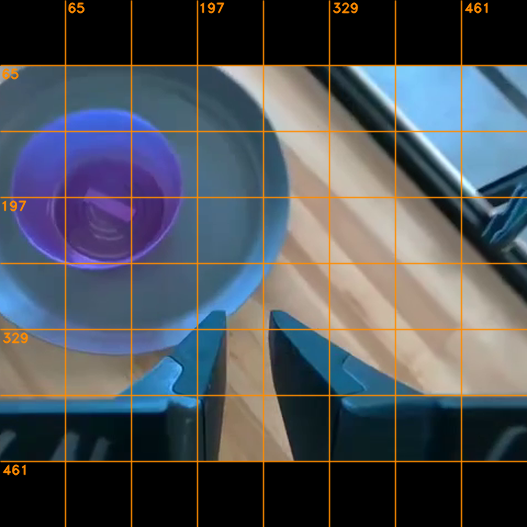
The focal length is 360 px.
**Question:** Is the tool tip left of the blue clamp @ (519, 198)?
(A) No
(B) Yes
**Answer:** B

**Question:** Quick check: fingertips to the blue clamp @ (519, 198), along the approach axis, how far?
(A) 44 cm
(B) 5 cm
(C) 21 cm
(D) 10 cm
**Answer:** C

